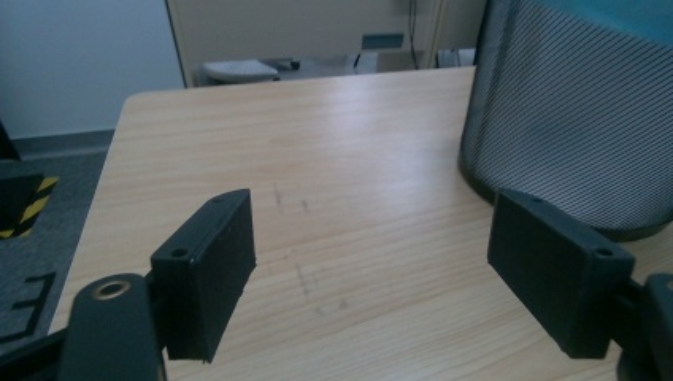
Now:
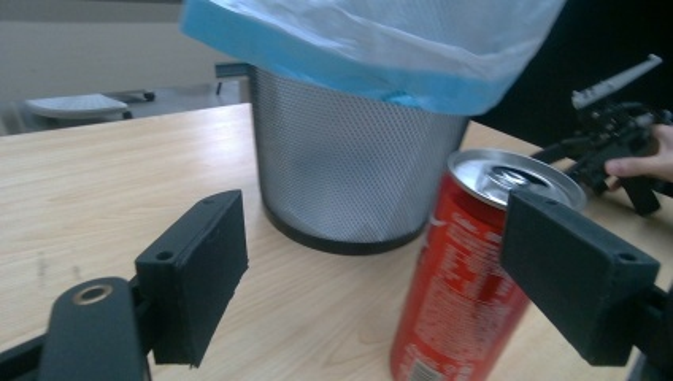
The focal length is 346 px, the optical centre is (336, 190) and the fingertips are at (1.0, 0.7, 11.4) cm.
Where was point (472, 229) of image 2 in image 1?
out of view
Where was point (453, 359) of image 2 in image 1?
out of view
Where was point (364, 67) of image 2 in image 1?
out of view
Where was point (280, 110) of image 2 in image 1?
[536, 60]
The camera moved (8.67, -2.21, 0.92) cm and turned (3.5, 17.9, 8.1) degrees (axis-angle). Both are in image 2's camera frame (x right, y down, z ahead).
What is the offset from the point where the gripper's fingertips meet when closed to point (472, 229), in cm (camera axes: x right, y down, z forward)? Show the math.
Same point in image 1: out of view, so can't triangulate
Depth by eye: about 12.9 cm
Right of the camera = (x - centre x) * depth / focal length = (472 - 336) * 12.9 / 346 = 5.1 cm
Down from the camera = (y - centre y) * depth / focal length = (229 - 190) * 12.9 / 346 = 1.5 cm
Offset = (right, down, depth) - fingertips = (5.1, 1.5, 12.9) - (1.0, 0.7, 11.4) = (4.1, 0.8, 1.5) cm
If I closed now, would that point be between the fingertips? maybe
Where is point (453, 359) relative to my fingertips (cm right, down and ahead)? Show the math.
Same point in image 1: out of view, so can't triangulate
Depth by eye: about 17.1 cm
Right of the camera = (x - centre x) * depth / focal length = (453 - 336) * 17.1 / 346 = 5.8 cm
Down from the camera = (y - centre y) * depth / focal length = (359 - 190) * 17.1 / 346 = 8.4 cm
Offset = (right, down, depth) - fingertips = (5.8, 8.4, 17.1) - (1.0, 0.7, 11.4) = (4.8, 7.7, 5.7) cm
If I closed now, would that point be between the fingertips? no
